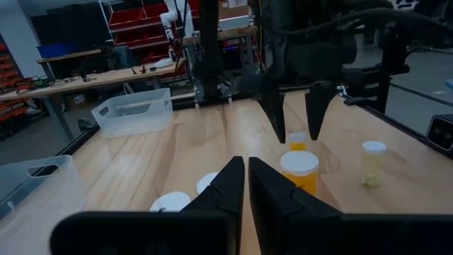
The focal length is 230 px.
Prompt: Teleop here, how wide is the white cap seen at (299, 162) so I can set the jaws (meters)?
Response: approximately 0.046 m

Prompt: How far does the pale yellow translucent medicine bottle seen at (373, 147) lie from the point of view of this shot (meters)?
Response: approximately 0.299 m

Prompt: Can you tell how far the white cap seen at (299, 162) is from the camera (meters)?
Response: approximately 0.286 m

